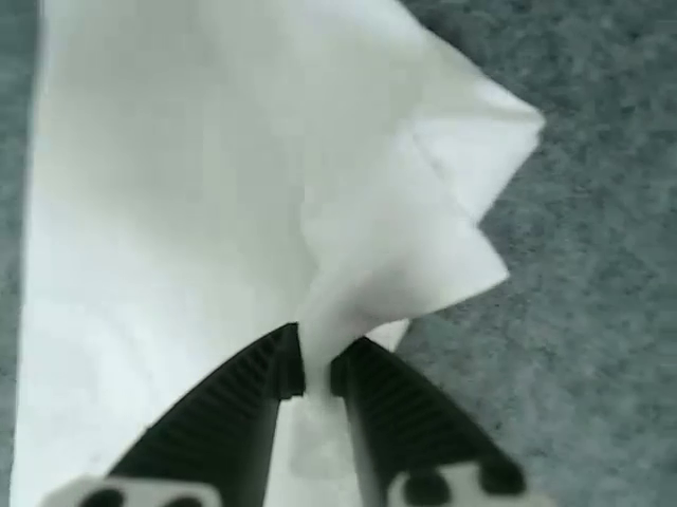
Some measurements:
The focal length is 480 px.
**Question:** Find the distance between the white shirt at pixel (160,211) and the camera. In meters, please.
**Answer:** 0.159

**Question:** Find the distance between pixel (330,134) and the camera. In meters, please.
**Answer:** 0.141

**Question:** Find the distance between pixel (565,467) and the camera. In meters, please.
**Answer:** 0.182

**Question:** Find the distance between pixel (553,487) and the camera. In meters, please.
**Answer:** 0.185

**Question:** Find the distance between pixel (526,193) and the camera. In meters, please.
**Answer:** 0.152

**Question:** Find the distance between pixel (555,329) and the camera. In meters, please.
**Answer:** 0.166

